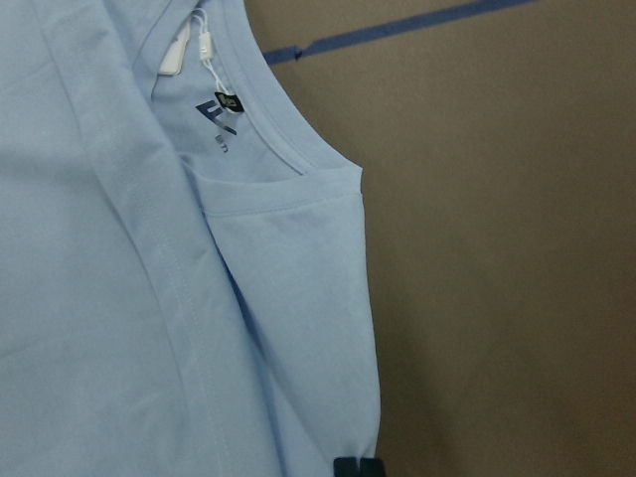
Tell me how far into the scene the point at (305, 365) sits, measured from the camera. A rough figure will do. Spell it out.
Eight inches

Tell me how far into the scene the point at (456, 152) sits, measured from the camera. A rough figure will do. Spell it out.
Eleven inches

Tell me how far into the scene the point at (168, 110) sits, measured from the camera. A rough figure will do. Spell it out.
Eleven inches

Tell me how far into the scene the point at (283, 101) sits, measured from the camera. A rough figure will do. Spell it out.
Ten inches

